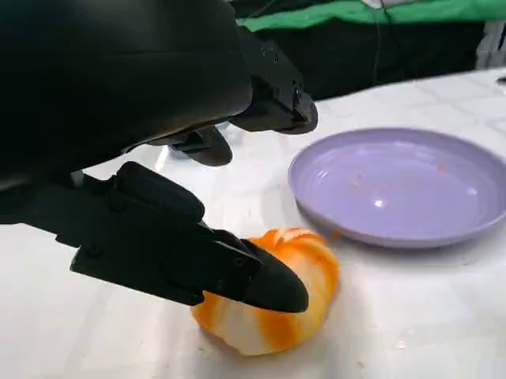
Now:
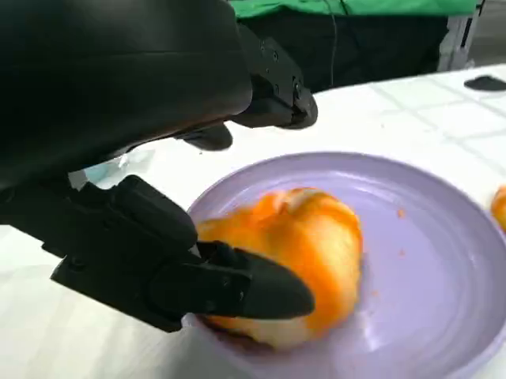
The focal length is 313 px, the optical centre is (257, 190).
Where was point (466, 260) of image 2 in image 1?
[488, 191]
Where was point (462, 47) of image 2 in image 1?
[499, 49]
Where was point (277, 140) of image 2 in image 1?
[339, 125]
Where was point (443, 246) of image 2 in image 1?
[472, 185]
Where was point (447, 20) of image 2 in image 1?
[484, 25]
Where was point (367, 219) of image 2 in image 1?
[416, 171]
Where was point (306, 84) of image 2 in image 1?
[351, 85]
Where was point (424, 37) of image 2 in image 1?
[462, 41]
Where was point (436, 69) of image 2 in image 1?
[474, 70]
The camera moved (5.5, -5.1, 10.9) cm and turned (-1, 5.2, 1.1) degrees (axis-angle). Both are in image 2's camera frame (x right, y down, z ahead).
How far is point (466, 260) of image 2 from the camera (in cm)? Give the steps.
Match in image 1: (488, 191)
Lens distortion: small
With the camera's turn undone = (488, 191) rotated by (1, -5.2, -1.1) degrees = (447, 182)
Parallax in y = 182 - 260 = -78 px
Pixels from centre = 182 - 190 = -8 px
Depth = (focal length × move down - pixels from centre × move ahead) / parallax = (313 × (-5.1) - (-8) × 10.9) / (-78) = (-1596.3 - (-87.2)) / (-78) = -1509.1 / (-78) = 19.3 cm
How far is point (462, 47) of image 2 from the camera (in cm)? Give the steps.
Match in image 1: (499, 49)
Lens distortion: small
With the camera's turn undone = (499, 49) rotated by (1, -5.2, -1.1) degrees = (456, 47)
Parallax in x = 456 - 462 = -6 px, too small to triangulate
Depth by eye ≈ 76.0 cm
